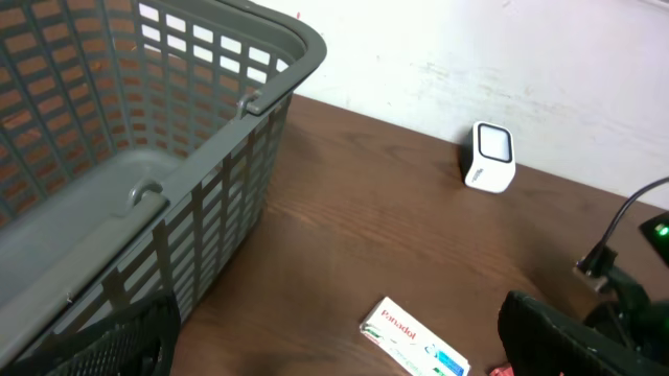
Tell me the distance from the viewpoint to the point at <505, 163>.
~0.635 meters.
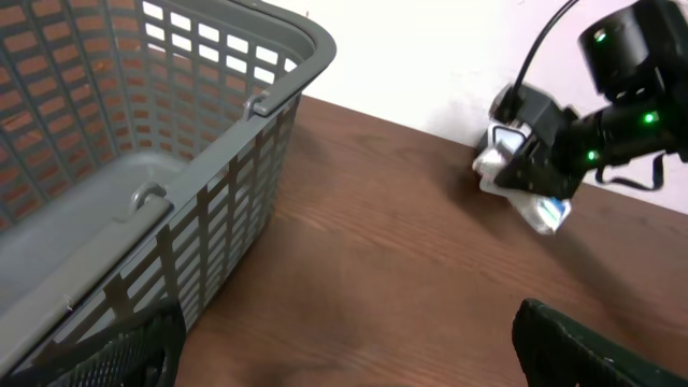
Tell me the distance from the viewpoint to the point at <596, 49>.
~0.310 meters.
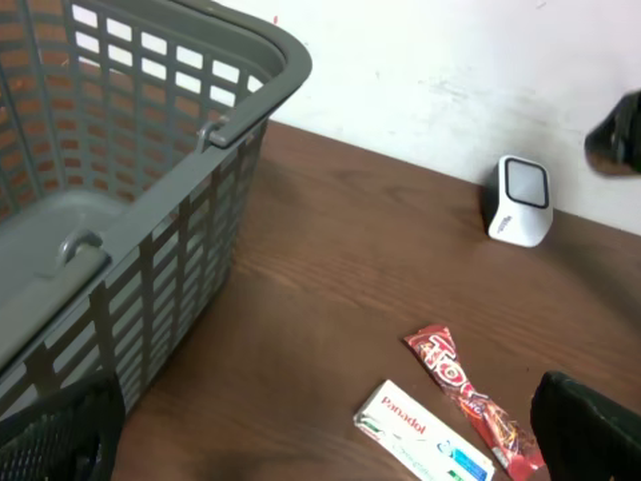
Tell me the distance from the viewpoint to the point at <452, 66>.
~0.647 meters.
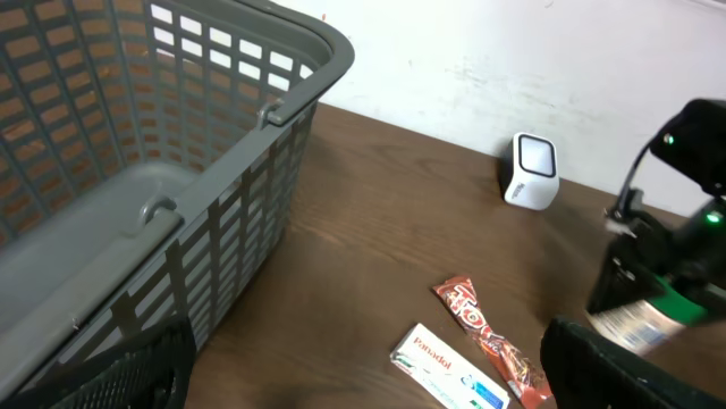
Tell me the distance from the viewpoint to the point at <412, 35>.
~0.648 meters.
